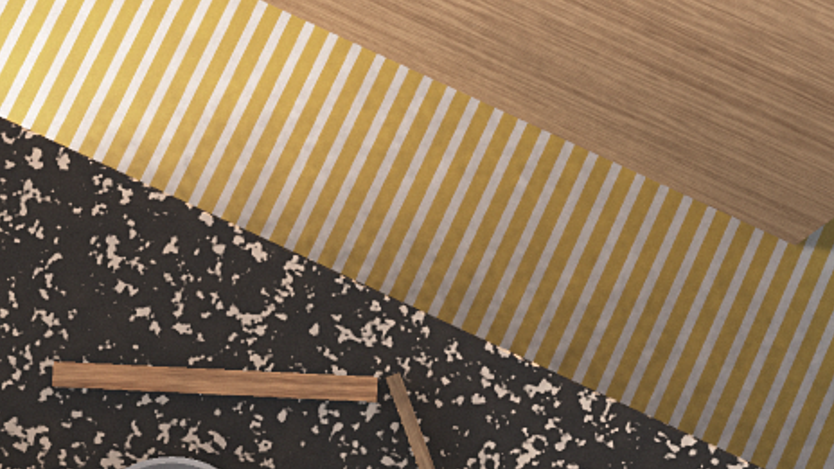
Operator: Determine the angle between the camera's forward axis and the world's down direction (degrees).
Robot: 10
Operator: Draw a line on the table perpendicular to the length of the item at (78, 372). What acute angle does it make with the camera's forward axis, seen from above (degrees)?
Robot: 3
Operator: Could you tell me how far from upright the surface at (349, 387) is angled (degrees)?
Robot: 90
